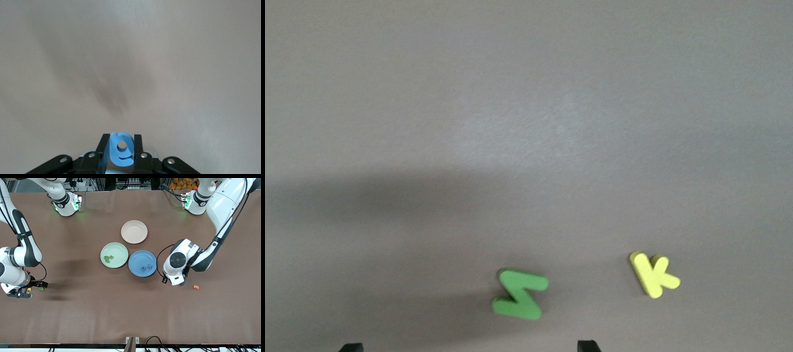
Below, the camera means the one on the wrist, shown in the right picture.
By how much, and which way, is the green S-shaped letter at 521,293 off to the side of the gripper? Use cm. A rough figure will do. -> right by 3
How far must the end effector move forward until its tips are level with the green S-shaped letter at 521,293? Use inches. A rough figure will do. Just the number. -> 3
